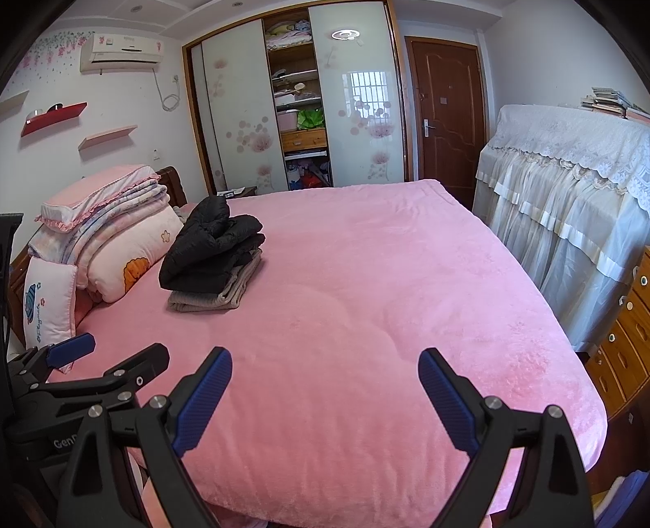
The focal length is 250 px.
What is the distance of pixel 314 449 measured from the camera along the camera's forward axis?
316 mm

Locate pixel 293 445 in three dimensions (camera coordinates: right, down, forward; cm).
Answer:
(-5.2, 29.2, 32.4)

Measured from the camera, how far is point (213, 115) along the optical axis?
2.056 m

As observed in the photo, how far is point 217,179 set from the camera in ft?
8.018

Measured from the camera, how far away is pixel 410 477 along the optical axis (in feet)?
0.817

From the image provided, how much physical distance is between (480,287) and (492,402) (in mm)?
623

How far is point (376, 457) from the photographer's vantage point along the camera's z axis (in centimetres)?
29.0

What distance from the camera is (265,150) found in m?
2.229

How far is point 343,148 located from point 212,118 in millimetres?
1389

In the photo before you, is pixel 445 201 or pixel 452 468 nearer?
pixel 452 468

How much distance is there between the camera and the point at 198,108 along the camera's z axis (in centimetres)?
201.9

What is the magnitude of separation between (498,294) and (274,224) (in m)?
1.007

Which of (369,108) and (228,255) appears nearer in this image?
(228,255)

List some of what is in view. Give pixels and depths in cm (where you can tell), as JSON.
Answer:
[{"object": "folded black padded jacket", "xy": [211, 247], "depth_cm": 60.0}, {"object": "small pillow", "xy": [48, 300]}, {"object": "pink bed", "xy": [386, 283], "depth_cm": 65.9}, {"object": "folded grey garment", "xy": [213, 298], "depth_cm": 64.2}, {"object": "wardrobe", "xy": [296, 103], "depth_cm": 211.6}]

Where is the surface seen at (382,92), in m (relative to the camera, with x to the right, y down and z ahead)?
(0.500, -1.532, 1.804)

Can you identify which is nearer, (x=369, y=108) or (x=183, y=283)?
(x=183, y=283)

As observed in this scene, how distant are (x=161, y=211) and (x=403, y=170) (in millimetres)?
2008

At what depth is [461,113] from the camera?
220.8 centimetres
